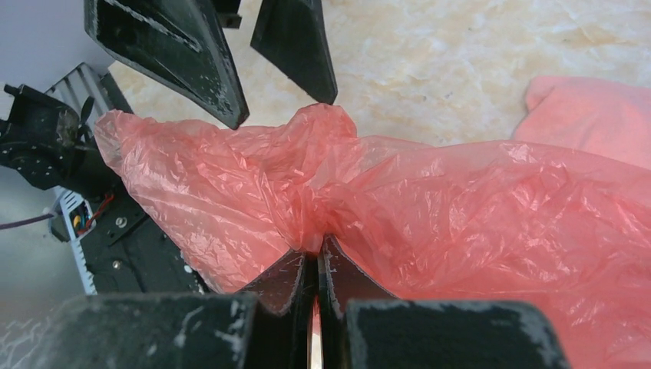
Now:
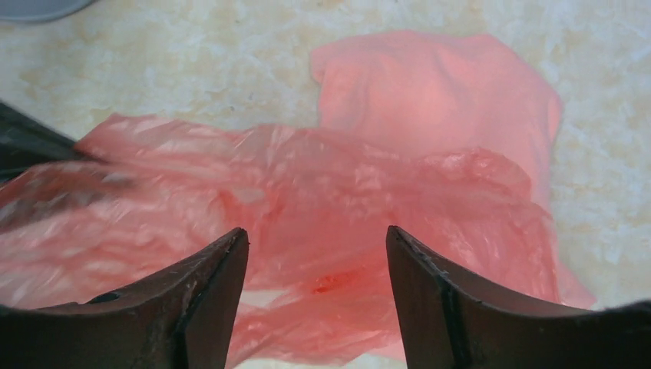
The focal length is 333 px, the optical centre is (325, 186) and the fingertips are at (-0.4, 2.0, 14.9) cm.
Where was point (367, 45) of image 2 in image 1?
[609, 90]
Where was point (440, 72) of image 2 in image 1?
out of view
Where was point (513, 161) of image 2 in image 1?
out of view
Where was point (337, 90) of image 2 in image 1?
[550, 120]
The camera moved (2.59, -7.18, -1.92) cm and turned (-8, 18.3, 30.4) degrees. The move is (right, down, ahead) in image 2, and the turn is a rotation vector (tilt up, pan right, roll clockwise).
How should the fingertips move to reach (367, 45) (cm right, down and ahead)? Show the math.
Match in image 1: (609, 90)
Lens distortion: small
With the camera's turn undone = (609, 90) rotated by (8, -18.3, -30.4) degrees = (393, -36)
Parallax in y = -36 − 45 = -81 px
Pixels from centre = -36 − 186 = -222 px
Depth = (focal length × move down − pixels from centre × move ahead) / parallax = (333 × (-7.18) − (-222) × (-1.92)) / (-81) = (-2390.94 − 426.24) / (-81) = -2817.18 / (-81) = 34.8 cm
Right of the camera = (x − centre x) × depth / focal length = (367 − 325) × 34.8 / 333 = 4.4 cm
Down from the camera = (y − centre y) × depth / focal length = (45 − 186) × 34.8 / 333 = -14.7 cm
Offset = (right, down, depth) − fingertips = (4.4, -14.7, 34.8) − (-0.4, 2.0, 14.9) = (4.8, -16.7, 19.9) cm
Between the fingers? no
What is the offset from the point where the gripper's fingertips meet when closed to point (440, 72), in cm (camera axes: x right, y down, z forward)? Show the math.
Match in image 1: out of view, so can't triangulate
Estimated depth ≈ 33.0 cm
Right of the camera = (x − centre x) × depth / focal length = (440 − 325) × 33.0 / 333 = 11.4 cm
Down from the camera = (y − centre y) × depth / focal length = (72 − 186) × 33.0 / 333 = -11.3 cm
Offset = (right, down, depth) − fingertips = (11.4, -11.3, 33.0) − (-0.4, 2.0, 14.9) = (11.8, -13.3, 18.1) cm
Between the fingers? no
